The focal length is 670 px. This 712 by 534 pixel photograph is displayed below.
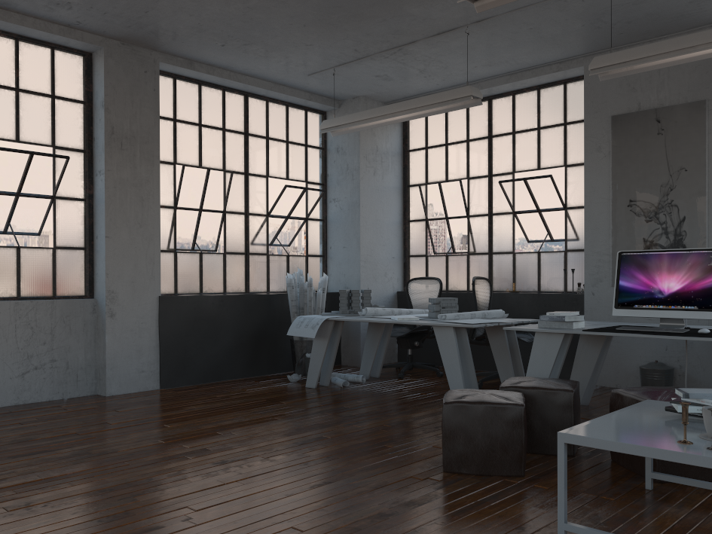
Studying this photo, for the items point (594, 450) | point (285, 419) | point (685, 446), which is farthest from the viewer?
point (285, 419)

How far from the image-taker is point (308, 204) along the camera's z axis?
802cm

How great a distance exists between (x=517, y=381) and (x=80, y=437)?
2892mm

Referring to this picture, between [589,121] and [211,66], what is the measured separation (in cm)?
386

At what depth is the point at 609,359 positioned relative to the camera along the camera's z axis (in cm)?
650

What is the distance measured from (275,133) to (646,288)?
4.69 m

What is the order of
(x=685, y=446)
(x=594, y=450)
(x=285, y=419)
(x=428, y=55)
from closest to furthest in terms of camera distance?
(x=685, y=446) → (x=594, y=450) → (x=285, y=419) → (x=428, y=55)

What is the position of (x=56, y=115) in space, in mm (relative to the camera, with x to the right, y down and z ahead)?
(-2689, -1360, 6006)

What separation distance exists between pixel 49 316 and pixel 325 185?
377 centimetres

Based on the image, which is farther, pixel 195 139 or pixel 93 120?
pixel 195 139

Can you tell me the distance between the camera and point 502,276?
7.68 m

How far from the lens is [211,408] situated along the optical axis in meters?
5.44

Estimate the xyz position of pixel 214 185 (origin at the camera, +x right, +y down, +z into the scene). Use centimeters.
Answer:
(-151, -86, 711)

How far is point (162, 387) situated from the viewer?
21.0 feet

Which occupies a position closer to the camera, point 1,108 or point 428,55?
point 1,108

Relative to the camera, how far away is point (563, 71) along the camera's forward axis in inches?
272

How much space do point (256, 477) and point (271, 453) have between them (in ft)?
1.58

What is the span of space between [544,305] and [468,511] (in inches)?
176

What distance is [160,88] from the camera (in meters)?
6.78

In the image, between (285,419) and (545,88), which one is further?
(545,88)

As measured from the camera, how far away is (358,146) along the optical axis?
8074mm

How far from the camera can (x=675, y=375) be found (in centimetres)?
608

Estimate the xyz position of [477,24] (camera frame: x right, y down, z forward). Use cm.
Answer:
(104, -208, 581)
